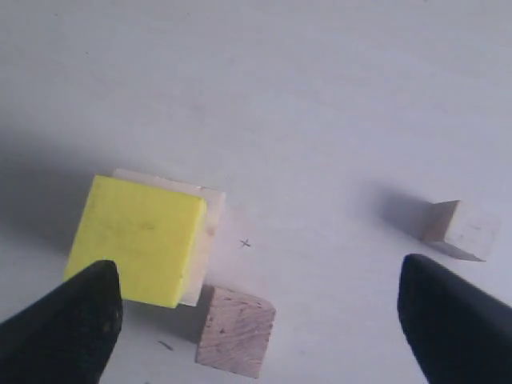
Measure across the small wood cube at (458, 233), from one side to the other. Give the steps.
Real span ≈ 4.9 cm
Edges: (450, 255), (471, 205)
Apparent span = sqrt((471 - 450)^2 + (255 - 205)^2) = 54 px
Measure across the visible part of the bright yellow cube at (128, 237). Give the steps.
Real span ≈ 6.0 cm
Edges: (80, 223), (189, 256)
Apparent span = sqrt((189 - 80)^2 + (256 - 223)^2) = 114 px
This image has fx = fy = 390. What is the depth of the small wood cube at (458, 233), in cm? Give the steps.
Depth = focal length * real span / apparent span = 390 * 4.9 / 54 = 35.4 cm
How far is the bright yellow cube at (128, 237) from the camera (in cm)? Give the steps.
Depth = focal length * real span / apparent span = 390 * 6.0 / 114 = 20.5 cm
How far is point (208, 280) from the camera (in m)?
0.344
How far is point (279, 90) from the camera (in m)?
0.376
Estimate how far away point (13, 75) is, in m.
0.357
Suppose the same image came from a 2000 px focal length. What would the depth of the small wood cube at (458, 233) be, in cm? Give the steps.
Depth = focal length * real span / apparent span = 2000 * 4.9 / 54 = 181.5 cm
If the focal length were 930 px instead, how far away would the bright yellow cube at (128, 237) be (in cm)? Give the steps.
Depth = focal length * real span / apparent span = 930 * 6.0 / 114 = 48.9 cm
